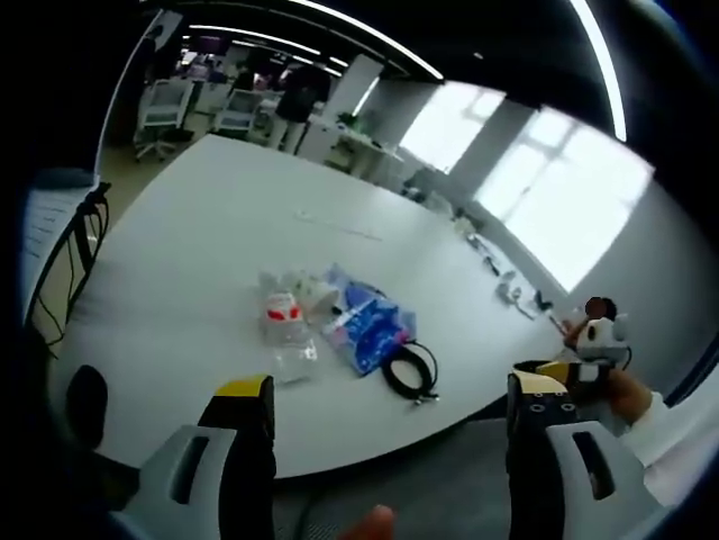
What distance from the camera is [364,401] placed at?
323 millimetres

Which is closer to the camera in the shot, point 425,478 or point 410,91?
point 425,478

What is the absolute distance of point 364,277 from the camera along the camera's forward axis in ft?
1.85

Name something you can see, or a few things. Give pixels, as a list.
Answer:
- cable (410, 370)

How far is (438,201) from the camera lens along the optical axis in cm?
225.7

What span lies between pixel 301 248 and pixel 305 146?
112.23 inches

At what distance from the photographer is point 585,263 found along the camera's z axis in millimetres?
1774

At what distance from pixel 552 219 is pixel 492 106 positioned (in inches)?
80.16

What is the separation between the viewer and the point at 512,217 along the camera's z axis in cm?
243.5

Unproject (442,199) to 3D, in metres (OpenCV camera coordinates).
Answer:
(0.596, -0.788, 2.272)

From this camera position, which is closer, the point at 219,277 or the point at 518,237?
the point at 219,277

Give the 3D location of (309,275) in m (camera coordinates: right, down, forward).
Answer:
(-0.120, -0.005, 0.379)

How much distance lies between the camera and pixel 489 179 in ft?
8.79

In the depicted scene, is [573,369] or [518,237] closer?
[573,369]

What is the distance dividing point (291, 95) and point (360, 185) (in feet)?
5.93

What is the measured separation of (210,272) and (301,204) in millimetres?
405

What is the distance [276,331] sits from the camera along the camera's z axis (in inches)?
11.32

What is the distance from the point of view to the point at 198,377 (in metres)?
0.21
